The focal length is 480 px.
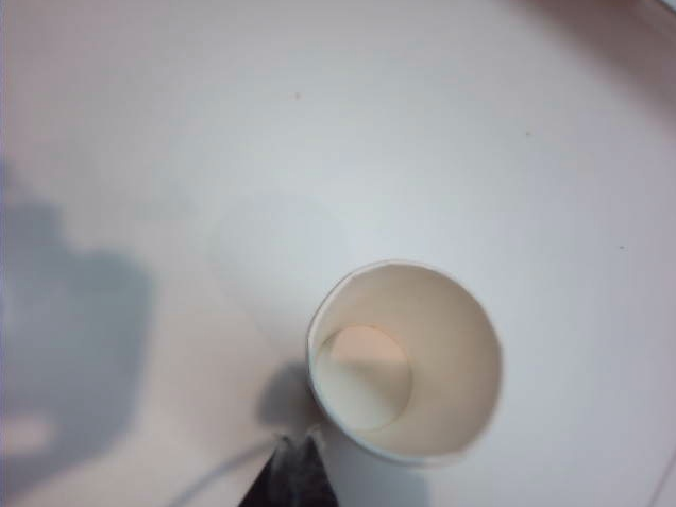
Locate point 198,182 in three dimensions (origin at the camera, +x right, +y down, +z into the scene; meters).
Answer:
(-0.081, -0.041, 0.283)

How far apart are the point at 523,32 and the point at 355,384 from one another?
0.297m

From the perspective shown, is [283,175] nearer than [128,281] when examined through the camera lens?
No

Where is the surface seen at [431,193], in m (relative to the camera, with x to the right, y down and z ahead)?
(0.059, -0.038, 0.306)

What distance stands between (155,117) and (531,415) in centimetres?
27.8

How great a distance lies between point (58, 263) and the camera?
0.253 meters

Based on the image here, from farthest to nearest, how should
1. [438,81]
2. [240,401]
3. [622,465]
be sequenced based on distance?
[438,81]
[622,465]
[240,401]

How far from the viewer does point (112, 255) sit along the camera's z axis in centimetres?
25.9

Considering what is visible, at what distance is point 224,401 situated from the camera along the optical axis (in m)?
0.243

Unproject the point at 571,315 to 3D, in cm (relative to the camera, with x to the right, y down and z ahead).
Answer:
(14.2, 3.7, 29.3)

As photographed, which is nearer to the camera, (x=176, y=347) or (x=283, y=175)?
(x=176, y=347)

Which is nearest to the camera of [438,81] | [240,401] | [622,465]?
[240,401]

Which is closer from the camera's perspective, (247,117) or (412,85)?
(247,117)

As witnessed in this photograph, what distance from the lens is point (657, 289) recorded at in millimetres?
311

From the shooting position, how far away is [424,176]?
31.0 cm

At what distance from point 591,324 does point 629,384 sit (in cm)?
3.9

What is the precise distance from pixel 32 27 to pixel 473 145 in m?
0.290

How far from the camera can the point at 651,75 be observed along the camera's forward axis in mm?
379

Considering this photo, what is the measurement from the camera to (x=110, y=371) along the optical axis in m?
0.239

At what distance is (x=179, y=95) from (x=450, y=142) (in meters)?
0.176

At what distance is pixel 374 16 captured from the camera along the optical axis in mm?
352

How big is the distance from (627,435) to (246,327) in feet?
0.732

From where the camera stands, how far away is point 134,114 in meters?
0.292
